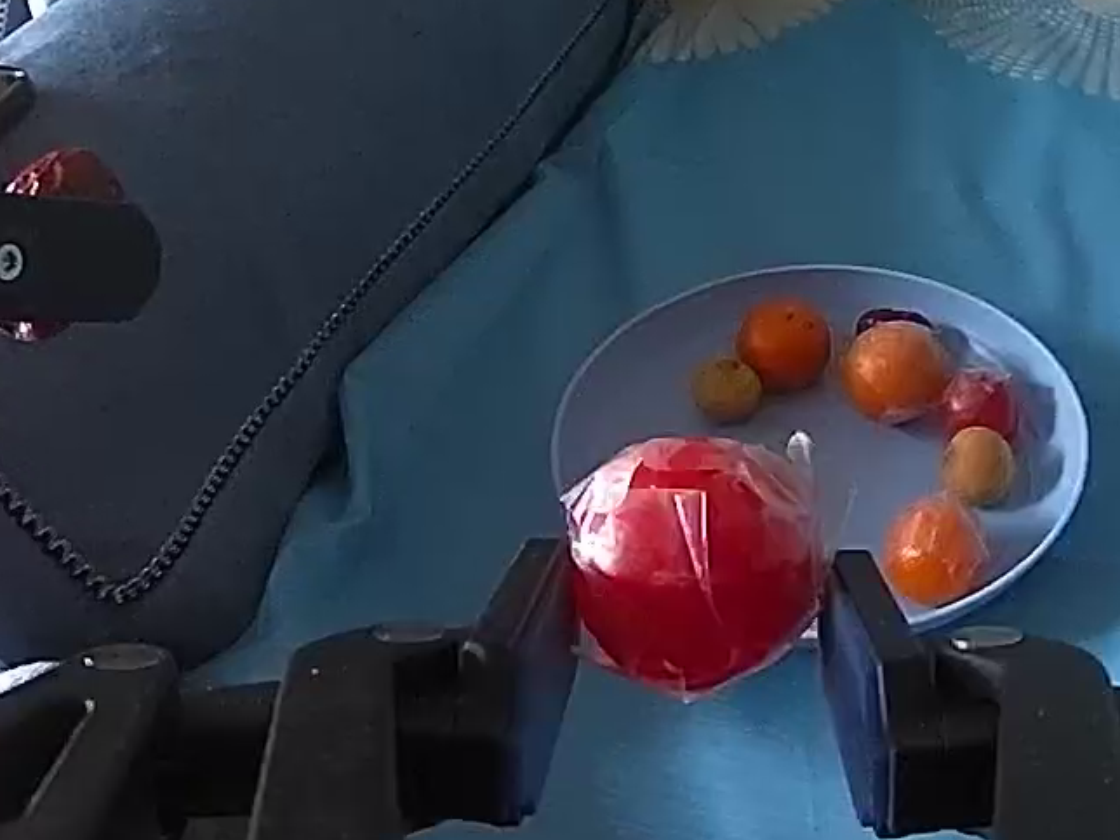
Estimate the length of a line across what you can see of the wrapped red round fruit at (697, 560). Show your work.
Actual size ≈ 2.7 cm
Edge pixels: (684, 436), (711, 689)
Size in the image = √((711 - 684)² + (689 - 436)²) = 254 px
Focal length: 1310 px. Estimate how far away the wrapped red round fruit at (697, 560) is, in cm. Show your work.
Depth = focal length × actual size / size in the image = 1310 × 2.7 / 254 = 13.9 cm
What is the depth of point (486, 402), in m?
0.527
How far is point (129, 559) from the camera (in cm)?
38.7
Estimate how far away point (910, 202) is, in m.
0.624
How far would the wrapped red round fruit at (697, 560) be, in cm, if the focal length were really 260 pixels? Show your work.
Depth = focal length × actual size / size in the image = 260 × 2.7 / 254 = 2.8 cm
